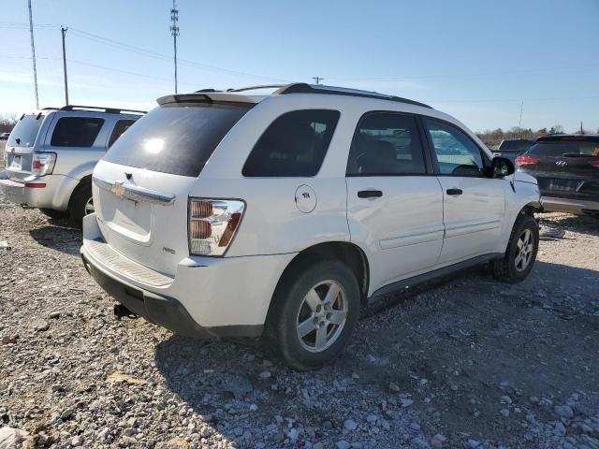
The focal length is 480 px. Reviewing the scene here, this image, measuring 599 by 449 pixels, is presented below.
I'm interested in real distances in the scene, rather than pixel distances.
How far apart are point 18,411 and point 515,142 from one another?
60.9ft

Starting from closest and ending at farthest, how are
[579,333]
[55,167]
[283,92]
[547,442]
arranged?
1. [547,442]
2. [283,92]
3. [579,333]
4. [55,167]

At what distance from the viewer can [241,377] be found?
10.5 ft

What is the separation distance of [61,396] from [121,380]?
35 cm

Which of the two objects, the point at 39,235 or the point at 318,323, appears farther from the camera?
the point at 39,235

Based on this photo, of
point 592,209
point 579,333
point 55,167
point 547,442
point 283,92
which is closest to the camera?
point 547,442

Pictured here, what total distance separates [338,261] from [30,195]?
5.30 metres

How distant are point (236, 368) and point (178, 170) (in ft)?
4.65

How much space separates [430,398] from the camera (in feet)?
9.97

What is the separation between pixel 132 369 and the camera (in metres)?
3.25

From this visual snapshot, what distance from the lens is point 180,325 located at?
108 inches

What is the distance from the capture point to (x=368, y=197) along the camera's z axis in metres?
3.38

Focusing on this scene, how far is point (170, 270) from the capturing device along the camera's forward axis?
2812 mm

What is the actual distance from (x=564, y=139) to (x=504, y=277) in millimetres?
4963

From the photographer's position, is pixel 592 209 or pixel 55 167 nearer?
pixel 55 167

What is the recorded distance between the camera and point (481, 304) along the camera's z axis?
471 cm

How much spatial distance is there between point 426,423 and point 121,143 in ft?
9.26

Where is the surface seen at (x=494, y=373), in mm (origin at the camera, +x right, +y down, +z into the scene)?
(1360, 1040, 3375)

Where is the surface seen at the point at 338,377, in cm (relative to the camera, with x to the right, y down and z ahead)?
(26, 103, 327)

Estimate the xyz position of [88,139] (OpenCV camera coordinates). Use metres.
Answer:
(-3.17, -1.27, 7.28)

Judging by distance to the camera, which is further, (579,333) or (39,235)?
(39,235)

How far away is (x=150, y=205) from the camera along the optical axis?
2.90 m

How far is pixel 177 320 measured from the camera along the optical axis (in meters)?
2.72
